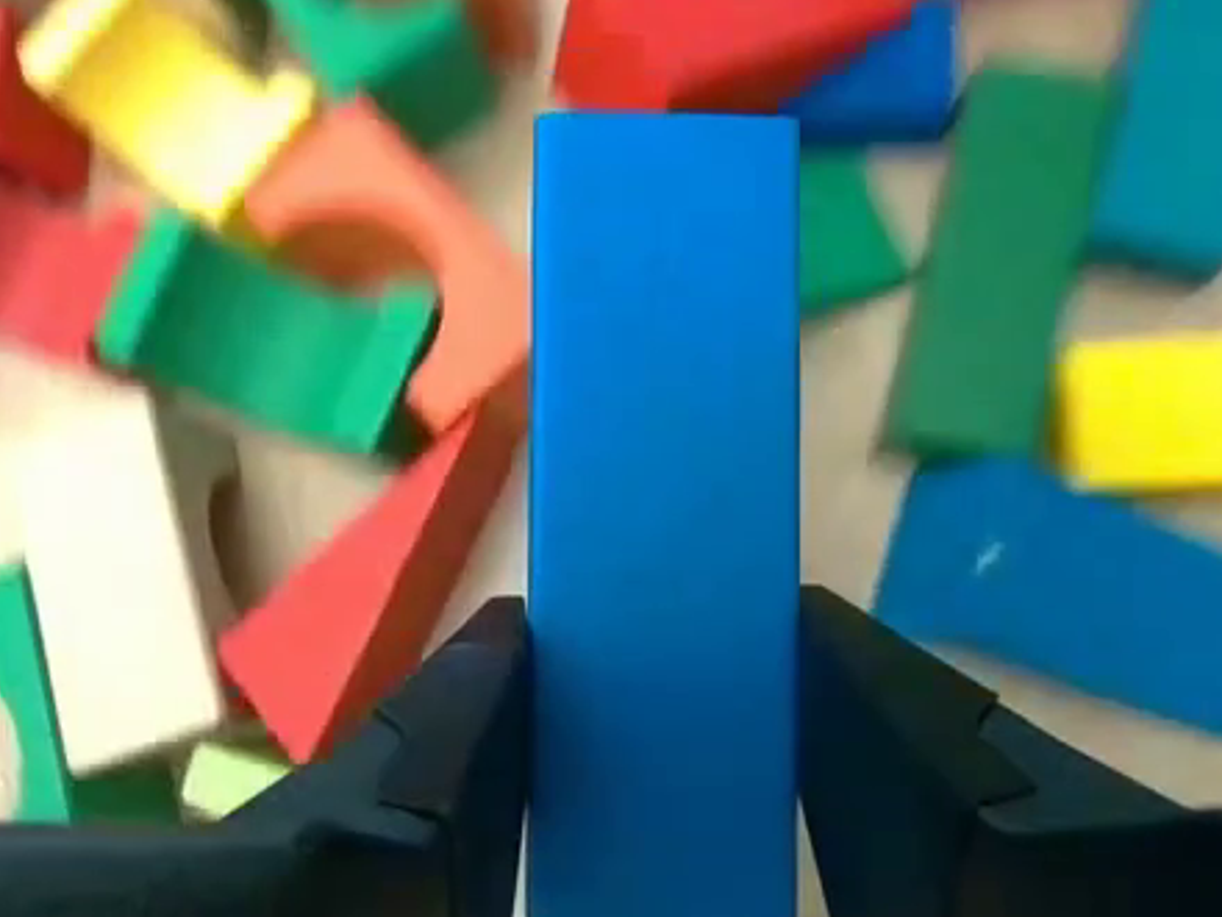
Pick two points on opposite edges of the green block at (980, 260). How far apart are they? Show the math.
True span ≈ 2.5 cm
Endpoints: (928, 248), (1074, 282)
Span in pixels = √((1074 − 928)² + (282 − 248)²) = 150 px
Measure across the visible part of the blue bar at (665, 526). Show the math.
True span ≈ 2.8 cm
Endpoints: (531, 526), (798, 526)
Span in pixels = 798 − 531 = 267 px
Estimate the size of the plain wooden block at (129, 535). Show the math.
True span ≈ 6.3 cm
Endpoints: (129, 390), (129, 759)
Span in pixels = 759 − 390 = 369 px
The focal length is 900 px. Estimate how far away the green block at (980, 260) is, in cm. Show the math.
Depth = focal length × true span / span in pixels = 900 × 2.5 / 150 = 15.0 cm
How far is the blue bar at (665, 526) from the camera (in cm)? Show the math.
Depth = focal length × true span / span in pixels = 900 × 2.8 / 267 = 9.4 cm
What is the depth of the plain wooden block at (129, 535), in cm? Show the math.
Depth = focal length × true span / span in pixels = 900 × 6.3 / 369 = 15.4 cm
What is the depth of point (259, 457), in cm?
18.5
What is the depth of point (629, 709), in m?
0.096
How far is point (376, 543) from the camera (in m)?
0.148
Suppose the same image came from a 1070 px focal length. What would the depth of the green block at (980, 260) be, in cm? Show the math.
Depth = focal length × true span / span in pixels = 1070 × 2.5 / 150 = 17.8 cm
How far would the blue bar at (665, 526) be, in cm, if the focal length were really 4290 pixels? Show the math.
Depth = focal length × true span / span in pixels = 4290 × 2.8 / 267 = 45.0 cm
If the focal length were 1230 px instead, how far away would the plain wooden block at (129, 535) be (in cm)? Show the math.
Depth = focal length × true span / span in pixels = 1230 × 6.3 / 369 = 21.0 cm
